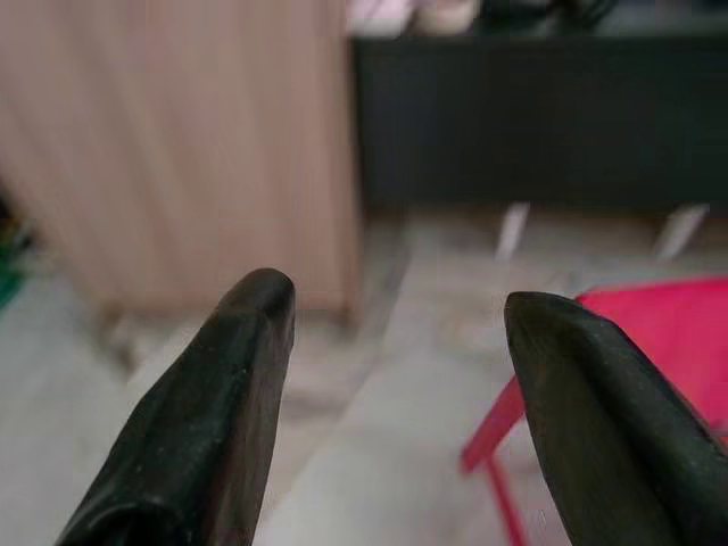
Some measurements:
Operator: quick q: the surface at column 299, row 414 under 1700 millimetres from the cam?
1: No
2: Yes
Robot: 2
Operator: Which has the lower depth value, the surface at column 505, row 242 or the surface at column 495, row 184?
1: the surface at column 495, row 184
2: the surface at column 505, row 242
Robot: 1
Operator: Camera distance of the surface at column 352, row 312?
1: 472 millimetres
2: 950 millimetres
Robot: 2
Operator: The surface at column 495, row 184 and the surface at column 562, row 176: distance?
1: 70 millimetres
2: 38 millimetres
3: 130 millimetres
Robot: 3
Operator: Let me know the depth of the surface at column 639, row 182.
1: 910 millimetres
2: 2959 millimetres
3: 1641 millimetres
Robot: 1
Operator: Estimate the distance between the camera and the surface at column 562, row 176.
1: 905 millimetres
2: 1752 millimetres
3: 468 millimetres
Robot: 1
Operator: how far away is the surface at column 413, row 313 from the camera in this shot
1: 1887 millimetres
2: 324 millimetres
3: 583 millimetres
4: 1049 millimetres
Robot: 4
